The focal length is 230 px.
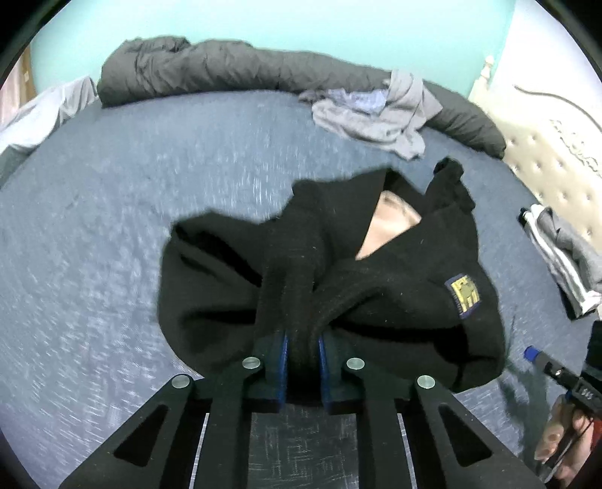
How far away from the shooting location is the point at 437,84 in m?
0.689

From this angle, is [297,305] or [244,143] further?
[244,143]

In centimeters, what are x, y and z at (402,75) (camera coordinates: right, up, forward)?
(36.2, 65.5, 60.4)

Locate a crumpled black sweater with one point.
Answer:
(395, 286)

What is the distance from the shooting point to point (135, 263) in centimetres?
18.3

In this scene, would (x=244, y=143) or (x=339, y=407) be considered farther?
(x=244, y=143)

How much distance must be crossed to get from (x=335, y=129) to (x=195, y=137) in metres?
0.314

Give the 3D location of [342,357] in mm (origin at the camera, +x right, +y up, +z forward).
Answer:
(15, -40, 80)

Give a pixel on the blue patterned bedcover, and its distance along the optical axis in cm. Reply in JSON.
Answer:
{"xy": [113, 225], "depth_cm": 20.1}

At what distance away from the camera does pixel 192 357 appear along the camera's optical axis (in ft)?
0.461

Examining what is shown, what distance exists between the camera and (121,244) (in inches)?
7.50

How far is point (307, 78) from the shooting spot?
0.566m

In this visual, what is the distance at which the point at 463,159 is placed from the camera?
64.9cm

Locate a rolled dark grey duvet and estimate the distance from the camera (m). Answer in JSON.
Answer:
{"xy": [225, 71], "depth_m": 0.489}

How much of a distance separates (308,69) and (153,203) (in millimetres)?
642

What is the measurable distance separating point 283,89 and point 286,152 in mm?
411

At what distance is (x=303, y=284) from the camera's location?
0.115m

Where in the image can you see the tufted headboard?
(545, 158)

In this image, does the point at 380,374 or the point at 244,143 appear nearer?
the point at 380,374

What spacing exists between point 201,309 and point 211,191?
0.176 m

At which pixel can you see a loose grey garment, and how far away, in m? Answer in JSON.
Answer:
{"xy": [376, 113], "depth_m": 0.570}

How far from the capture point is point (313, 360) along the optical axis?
3.59 inches
